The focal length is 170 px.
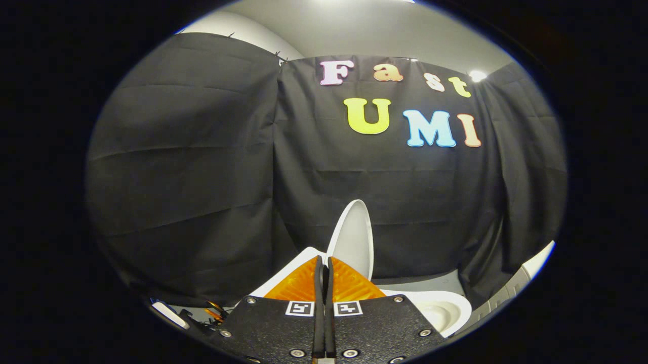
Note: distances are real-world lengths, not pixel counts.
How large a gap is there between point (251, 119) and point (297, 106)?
354mm

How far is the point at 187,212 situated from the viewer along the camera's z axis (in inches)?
19.65

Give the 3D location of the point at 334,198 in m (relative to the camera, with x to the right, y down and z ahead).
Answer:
(0.038, 0.070, 1.043)

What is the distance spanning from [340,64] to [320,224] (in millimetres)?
1496

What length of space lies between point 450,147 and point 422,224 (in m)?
0.64

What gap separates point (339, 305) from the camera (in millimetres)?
64

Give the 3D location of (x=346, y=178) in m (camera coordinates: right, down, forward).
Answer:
(0.111, -0.072, 1.032)

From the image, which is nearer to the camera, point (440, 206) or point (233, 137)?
point (233, 137)

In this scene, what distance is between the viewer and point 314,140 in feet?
3.38

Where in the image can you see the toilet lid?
[354,240]

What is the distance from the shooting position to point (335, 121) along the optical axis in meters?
1.04

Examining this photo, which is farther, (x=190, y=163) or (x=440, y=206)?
(x=440, y=206)

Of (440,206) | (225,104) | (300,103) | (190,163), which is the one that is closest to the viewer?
(190,163)

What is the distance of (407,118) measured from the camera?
3.234ft

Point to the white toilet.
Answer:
(445, 308)

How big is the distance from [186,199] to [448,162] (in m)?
1.48

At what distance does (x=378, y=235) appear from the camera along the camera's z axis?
101.0 cm

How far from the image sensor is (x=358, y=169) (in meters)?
1.03

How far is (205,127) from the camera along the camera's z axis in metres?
0.57

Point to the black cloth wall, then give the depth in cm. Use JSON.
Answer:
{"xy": [202, 167], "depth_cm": 57.8}
